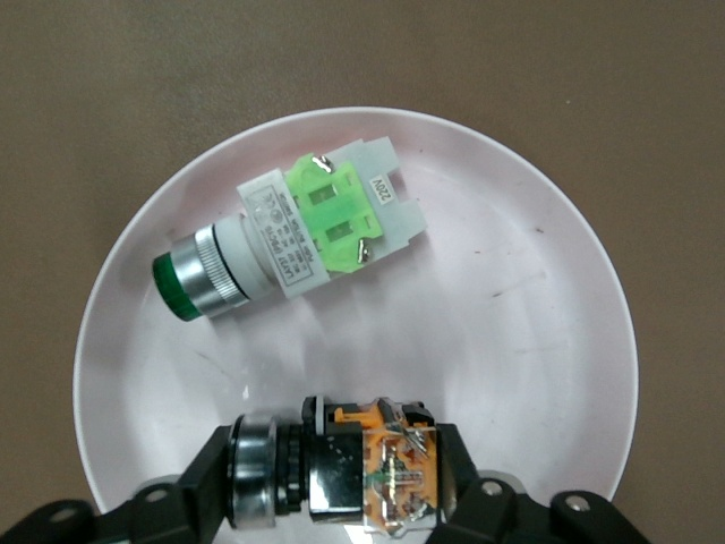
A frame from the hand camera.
How far away from the viewer does the orange switch located at (363, 465) sit? Report lengths in millimetres. -> Around 128 mm.
How far away does the spot at pixel (222, 485) sit from the point where this was shot? Report lengths in millimetres. -> Around 137 mm.
what depth is the green-and-white switch located at (289, 238) at
Report lengths in millimetres. -> Around 128 mm.
Checking: how far is the spot at pixel (681, 160) from my camera right now? Report lengths in millimetres. -> Around 161 mm.
Would the spot at pixel (335, 283) be farther from the viewpoint than the spot at pixel (282, 246)? -> Yes.
In three-dimensional space, how far apart are the green-and-white switch located at (289, 238) and the orange switch located at (363, 465)? Report lengths in millimetres. -> Around 70 mm.
What is the depth value of the spot at pixel (216, 189)? Report lengths in millimetres. -> Around 144 mm.
What's the as-the-crow-flies distance from the spot at pixel (222, 485) to the spot at pixel (282, 246)? Report lengths in millimetres. -> Around 78 mm.
